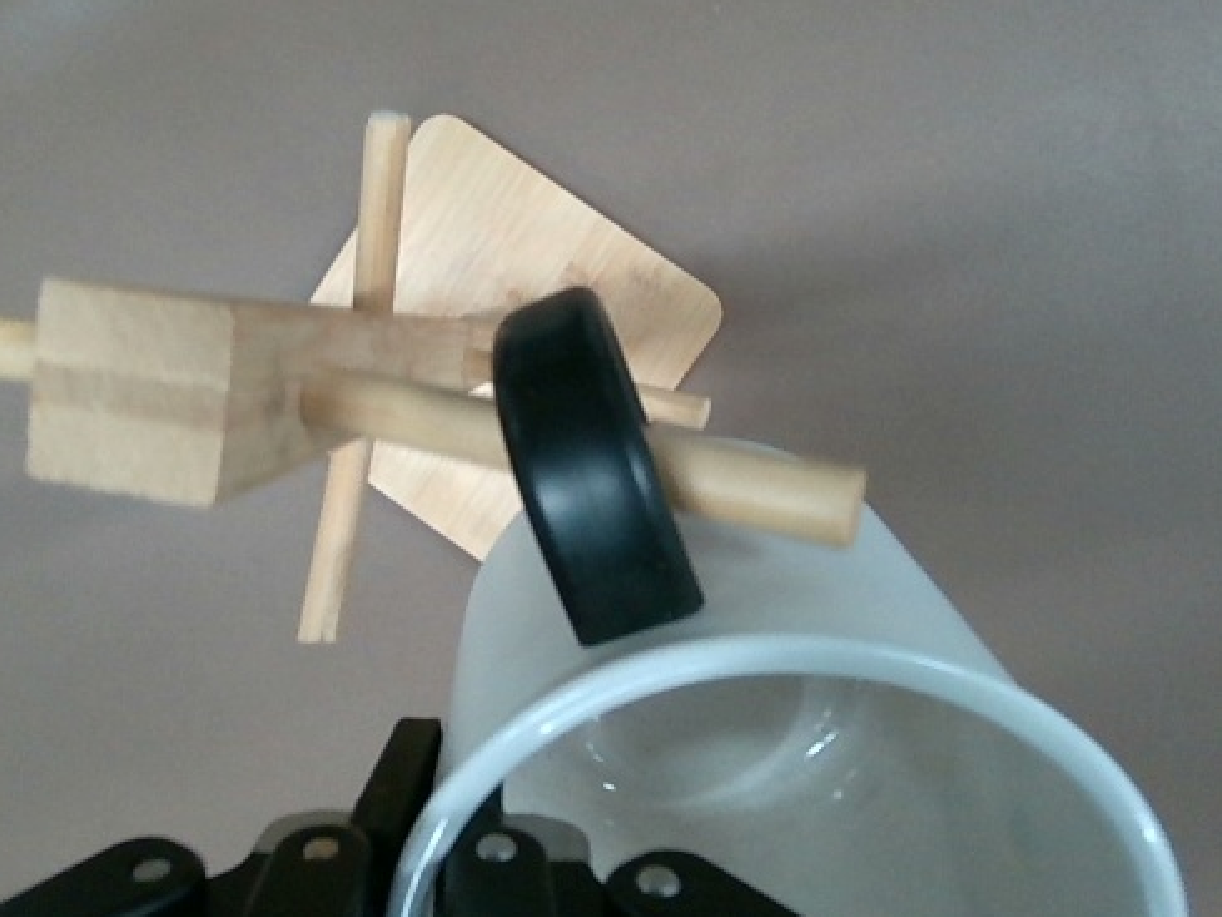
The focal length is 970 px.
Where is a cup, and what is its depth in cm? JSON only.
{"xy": [820, 732], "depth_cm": 19.8}
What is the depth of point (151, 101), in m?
0.458
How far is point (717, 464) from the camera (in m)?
0.117
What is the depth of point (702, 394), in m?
0.443
